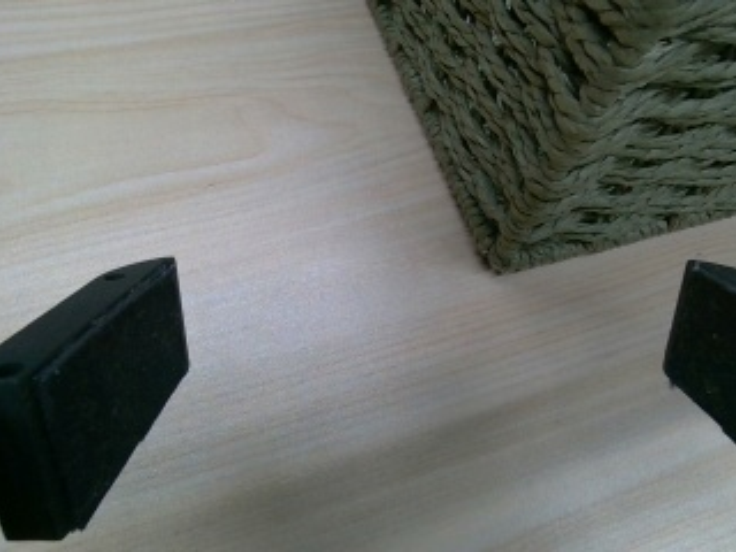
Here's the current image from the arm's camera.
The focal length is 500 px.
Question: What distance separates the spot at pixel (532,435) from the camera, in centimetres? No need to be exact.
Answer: 14 cm

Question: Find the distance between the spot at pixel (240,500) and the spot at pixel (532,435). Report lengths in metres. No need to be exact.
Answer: 0.08 m

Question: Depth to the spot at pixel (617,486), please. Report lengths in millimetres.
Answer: 133 mm

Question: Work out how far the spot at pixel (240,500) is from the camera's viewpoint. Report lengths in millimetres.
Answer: 126 mm

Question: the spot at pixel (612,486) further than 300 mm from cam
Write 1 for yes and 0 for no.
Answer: 0

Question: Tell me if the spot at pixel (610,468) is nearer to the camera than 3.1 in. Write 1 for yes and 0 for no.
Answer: 0

